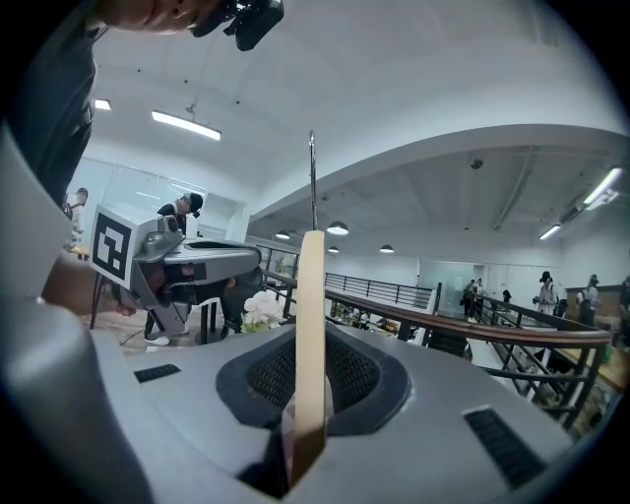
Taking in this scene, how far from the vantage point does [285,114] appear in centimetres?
202.7

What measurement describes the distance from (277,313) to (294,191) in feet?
6.01

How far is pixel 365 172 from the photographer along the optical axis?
1.30m

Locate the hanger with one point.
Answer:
(312,336)

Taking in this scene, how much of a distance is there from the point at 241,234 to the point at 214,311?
189.2 cm

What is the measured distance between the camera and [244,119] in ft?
6.93

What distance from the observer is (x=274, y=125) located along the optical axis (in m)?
2.27

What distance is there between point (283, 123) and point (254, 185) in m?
1.61

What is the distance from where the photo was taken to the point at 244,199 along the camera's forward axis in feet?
10.51

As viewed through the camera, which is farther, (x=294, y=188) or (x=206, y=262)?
(x=294, y=188)

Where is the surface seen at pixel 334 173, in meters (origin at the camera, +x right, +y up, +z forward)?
(0.194, 0.804, 1.425)

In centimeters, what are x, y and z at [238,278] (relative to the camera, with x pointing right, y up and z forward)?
(-48.2, -16.6, 87.3)

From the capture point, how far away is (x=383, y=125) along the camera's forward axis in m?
1.04

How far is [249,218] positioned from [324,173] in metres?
2.40

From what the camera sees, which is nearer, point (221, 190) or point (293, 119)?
point (293, 119)

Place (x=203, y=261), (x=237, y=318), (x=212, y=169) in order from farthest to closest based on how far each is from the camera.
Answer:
(x=212, y=169) > (x=237, y=318) > (x=203, y=261)

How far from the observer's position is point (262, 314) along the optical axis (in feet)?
1.41

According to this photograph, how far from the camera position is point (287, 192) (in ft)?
6.98
